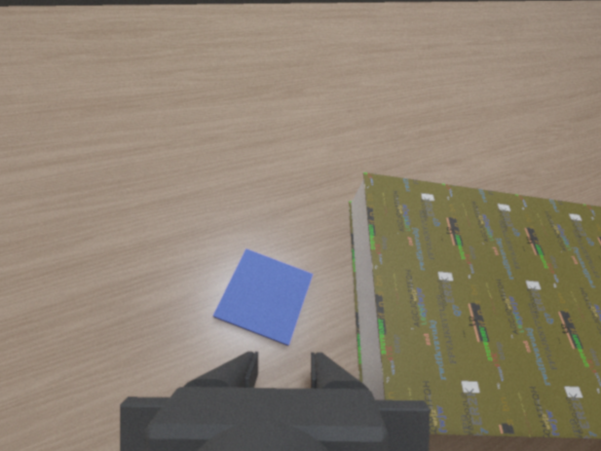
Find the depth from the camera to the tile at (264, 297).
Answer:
0.193 m
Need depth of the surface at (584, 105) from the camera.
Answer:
0.396 m
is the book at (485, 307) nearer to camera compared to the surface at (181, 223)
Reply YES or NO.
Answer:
YES
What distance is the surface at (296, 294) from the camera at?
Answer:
0.197 m
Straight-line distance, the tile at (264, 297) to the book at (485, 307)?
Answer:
0.130 m
